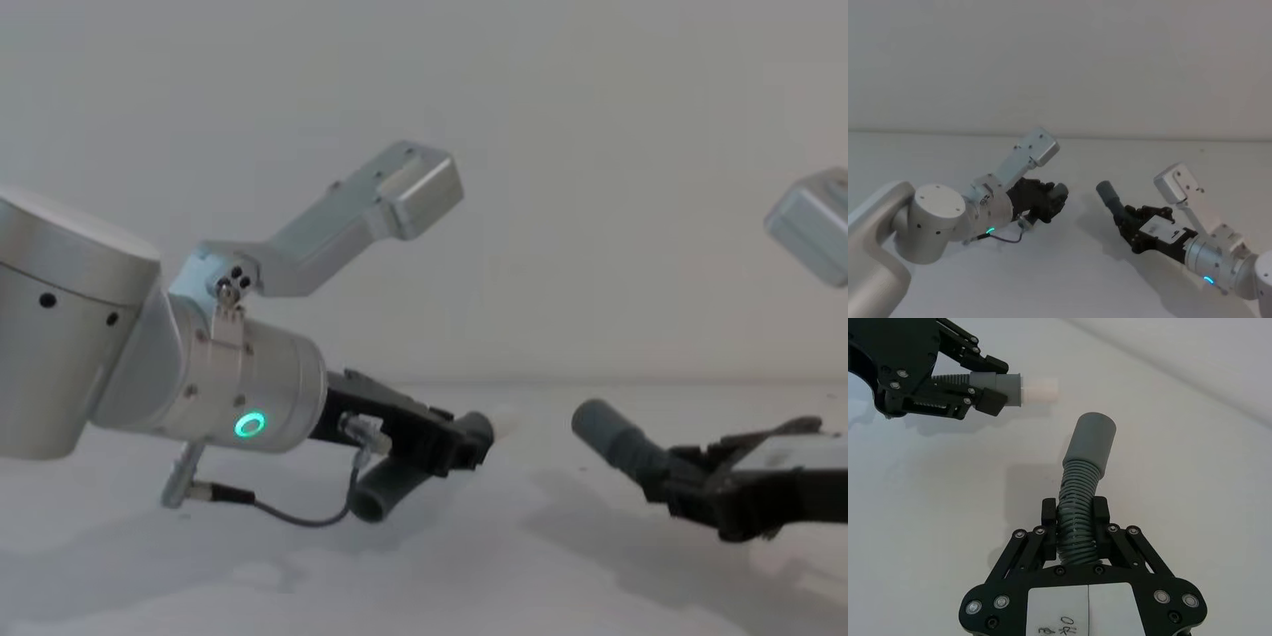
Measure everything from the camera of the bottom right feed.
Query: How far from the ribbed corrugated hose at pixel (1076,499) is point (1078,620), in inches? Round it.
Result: About 3 in.
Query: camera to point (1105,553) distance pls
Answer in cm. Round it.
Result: Approximately 15 cm.
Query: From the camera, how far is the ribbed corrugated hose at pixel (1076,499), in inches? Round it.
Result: Roughly 6 in from the viewpoint.
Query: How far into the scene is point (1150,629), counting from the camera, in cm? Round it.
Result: 9 cm from the camera.
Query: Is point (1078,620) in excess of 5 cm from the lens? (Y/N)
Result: Y
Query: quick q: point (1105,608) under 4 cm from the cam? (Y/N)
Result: N
